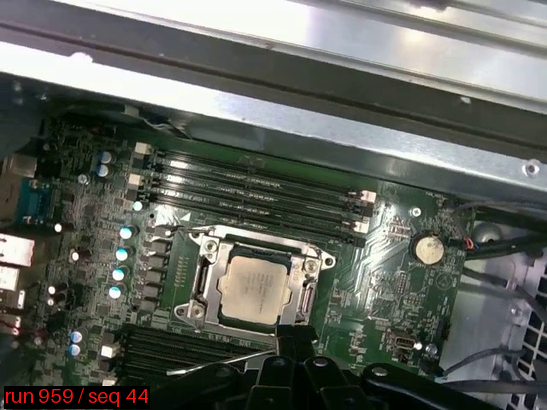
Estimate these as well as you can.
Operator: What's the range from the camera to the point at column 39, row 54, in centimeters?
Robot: 8.2
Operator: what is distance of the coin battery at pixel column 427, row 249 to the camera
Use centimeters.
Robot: 23.6
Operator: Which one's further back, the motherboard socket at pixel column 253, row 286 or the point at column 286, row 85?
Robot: motherboard socket at pixel column 253, row 286
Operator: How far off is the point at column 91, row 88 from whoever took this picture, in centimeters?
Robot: 8.3
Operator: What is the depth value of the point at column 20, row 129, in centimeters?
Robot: 17.4
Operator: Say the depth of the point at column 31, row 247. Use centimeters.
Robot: 20.6
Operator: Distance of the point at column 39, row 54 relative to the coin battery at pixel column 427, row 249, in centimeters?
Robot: 23.6
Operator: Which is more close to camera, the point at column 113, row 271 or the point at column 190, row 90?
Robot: point at column 190, row 90
